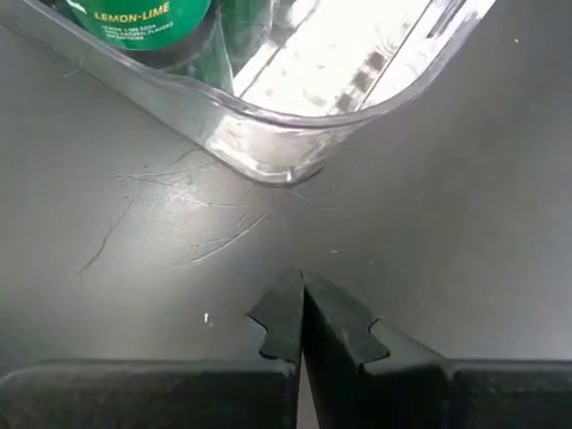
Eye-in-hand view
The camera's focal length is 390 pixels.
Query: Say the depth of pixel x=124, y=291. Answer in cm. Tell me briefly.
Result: The distance from the camera to pixel x=124, y=291 is 16.9 cm.
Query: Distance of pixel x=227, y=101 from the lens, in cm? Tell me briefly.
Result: The z-distance from the camera to pixel x=227, y=101 is 17.5 cm.
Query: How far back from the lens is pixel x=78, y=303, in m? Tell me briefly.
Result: Measured from the camera, pixel x=78, y=303 is 0.166 m away.
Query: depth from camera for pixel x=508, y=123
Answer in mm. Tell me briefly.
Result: The range from the camera to pixel x=508, y=123 is 199 mm.
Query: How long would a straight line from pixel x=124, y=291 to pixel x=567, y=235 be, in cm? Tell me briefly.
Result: Measured in 3D, the distance from pixel x=124, y=291 to pixel x=567, y=235 is 21.3 cm.
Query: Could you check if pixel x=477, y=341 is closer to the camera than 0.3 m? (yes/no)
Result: yes
